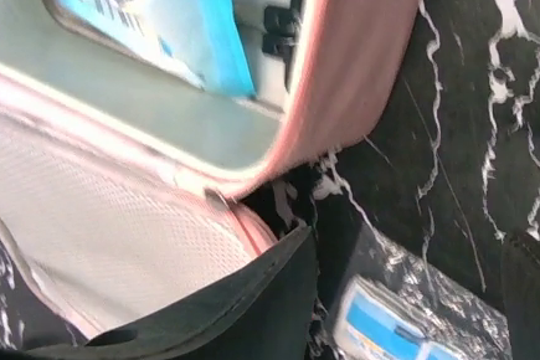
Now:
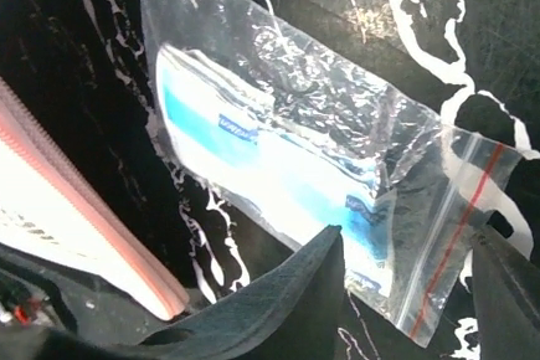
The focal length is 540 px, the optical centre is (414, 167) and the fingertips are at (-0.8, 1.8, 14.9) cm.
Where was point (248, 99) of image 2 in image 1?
[418, 319]
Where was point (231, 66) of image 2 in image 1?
[405, 297]
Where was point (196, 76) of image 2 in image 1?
[382, 300]
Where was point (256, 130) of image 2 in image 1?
[422, 339]
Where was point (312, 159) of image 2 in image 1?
out of view
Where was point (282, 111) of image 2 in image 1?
[441, 329]
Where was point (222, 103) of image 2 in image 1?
[401, 319]
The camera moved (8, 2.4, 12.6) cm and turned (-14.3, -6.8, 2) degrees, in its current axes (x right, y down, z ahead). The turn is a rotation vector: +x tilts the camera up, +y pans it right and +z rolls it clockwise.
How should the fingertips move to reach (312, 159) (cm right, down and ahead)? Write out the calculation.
Match in image 1: out of view, so can't triangulate
Depth ≈ 15.8 cm
Right of the camera = (x - centre x) * depth / focal length = (312 - 414) * 15.8 / 540 = -3.0 cm
Down from the camera = (y - centre y) * depth / focal length = (159 - 167) * 15.8 / 540 = -0.2 cm
From the fingertips = (right, down, depth) - fingertips = (-3.0, -0.2, 15.8) - (-0.8, 1.8, 14.9) = (-2.2, -2.0, 0.9) cm
Between the fingers? no
